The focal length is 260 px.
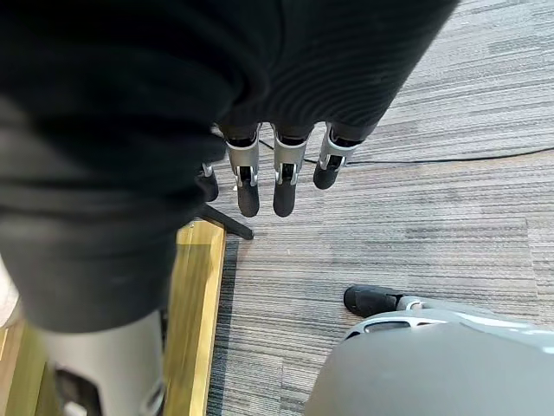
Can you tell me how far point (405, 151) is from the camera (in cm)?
56.5

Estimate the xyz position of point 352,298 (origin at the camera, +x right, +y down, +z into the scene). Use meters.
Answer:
(0.167, 0.163, 0.530)

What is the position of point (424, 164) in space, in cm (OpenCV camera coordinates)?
(32.1, -11.2, 54.3)

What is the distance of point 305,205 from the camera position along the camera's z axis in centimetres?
62.6

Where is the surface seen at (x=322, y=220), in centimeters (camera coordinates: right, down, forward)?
(12.0, 0.6, 60.1)

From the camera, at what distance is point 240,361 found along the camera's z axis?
60.0 cm

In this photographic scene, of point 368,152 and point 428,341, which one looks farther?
point 368,152

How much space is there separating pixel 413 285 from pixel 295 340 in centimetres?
26.4

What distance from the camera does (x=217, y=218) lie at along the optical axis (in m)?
0.54

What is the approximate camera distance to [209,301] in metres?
0.56

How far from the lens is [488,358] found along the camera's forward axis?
105 mm

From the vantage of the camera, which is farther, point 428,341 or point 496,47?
point 496,47

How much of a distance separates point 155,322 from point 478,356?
126 mm

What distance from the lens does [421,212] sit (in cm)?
52.4

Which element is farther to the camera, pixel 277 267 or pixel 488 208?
pixel 277 267

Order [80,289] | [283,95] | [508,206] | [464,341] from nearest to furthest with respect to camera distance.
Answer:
[80,289] → [283,95] → [464,341] → [508,206]

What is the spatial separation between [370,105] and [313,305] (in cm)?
53.9

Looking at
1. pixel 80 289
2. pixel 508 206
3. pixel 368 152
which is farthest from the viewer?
pixel 368 152

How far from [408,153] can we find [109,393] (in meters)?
0.63

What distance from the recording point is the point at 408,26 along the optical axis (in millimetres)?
52

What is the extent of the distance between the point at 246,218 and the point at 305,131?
56.8cm

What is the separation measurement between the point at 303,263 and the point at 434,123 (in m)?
0.41

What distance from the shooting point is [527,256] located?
17.33 inches
